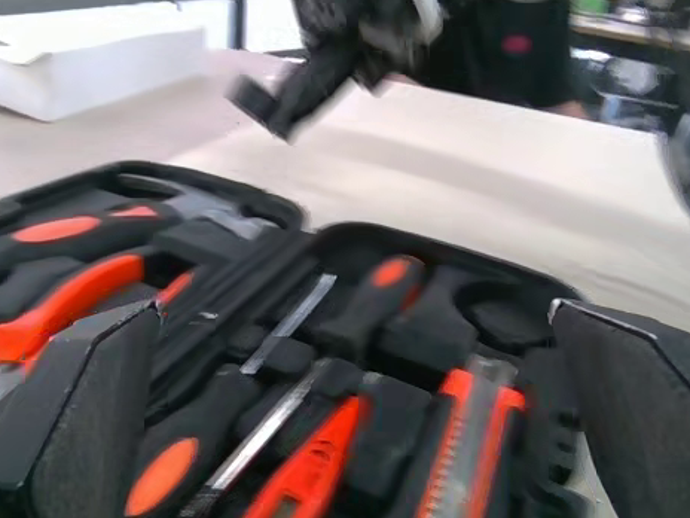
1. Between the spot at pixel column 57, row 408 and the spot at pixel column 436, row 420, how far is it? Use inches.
They're about 6.3 in apart.
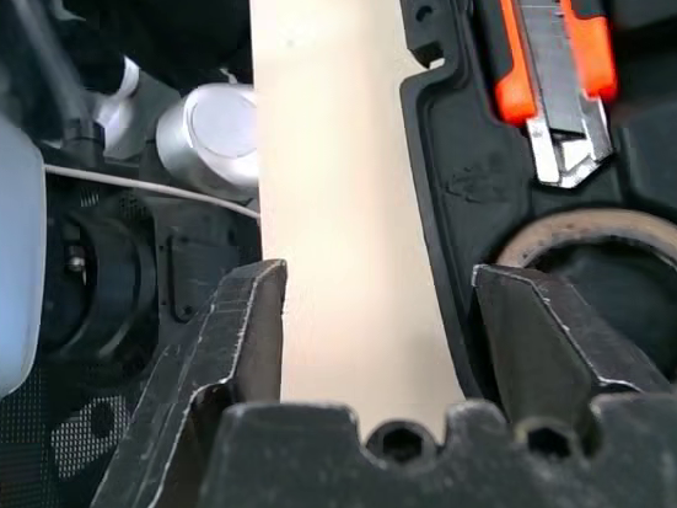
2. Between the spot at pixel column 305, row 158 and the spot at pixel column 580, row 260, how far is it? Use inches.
They're about 4.0 in apart.
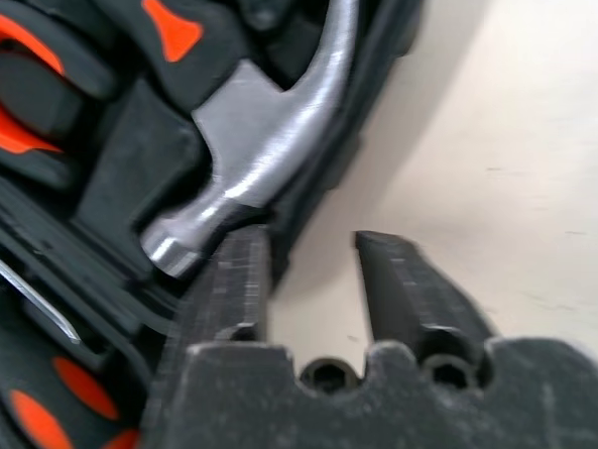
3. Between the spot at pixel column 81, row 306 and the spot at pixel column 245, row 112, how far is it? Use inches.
They're about 3.3 in apart.
